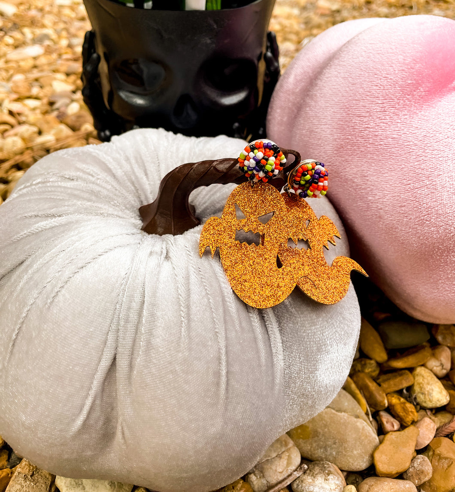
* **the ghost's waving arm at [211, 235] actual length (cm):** 1.7
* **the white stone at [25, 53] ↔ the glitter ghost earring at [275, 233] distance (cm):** 35.3
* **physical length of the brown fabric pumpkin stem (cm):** 7.0
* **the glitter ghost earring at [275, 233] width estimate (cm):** 5.5
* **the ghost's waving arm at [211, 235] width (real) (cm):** 0.9
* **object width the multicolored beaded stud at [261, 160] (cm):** 1.8
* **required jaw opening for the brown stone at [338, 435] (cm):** 4.3
